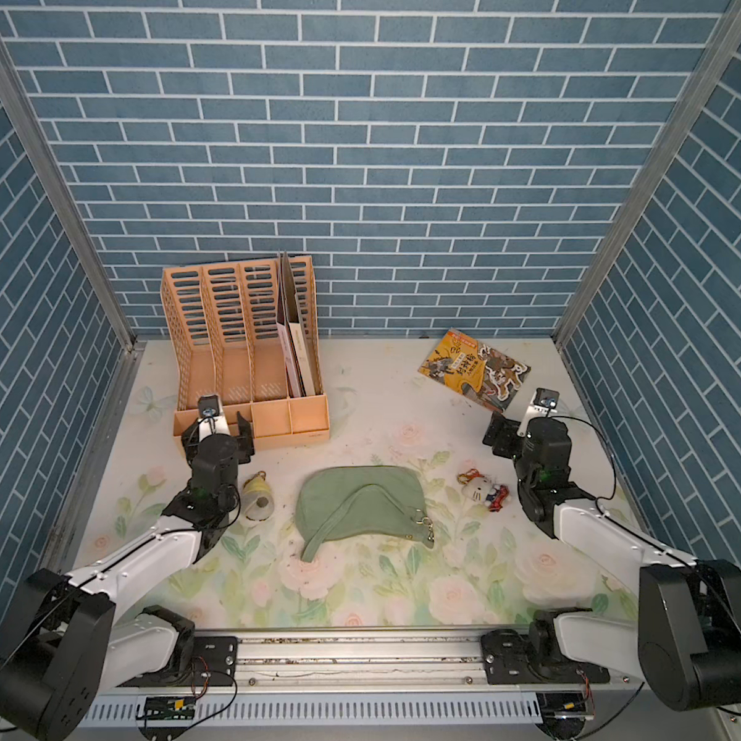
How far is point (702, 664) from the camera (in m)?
0.420
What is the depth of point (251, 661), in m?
0.766
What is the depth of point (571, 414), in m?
1.085
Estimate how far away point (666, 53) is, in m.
0.769
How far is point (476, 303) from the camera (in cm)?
118.4
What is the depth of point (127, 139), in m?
0.871
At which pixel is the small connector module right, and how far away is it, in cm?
(564, 714), 71.7 cm
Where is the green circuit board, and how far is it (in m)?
(162, 707), 0.733 m
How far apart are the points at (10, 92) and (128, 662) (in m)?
0.918
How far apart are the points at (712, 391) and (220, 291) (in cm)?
98.0
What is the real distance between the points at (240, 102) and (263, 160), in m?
0.110
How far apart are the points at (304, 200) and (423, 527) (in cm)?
71.2
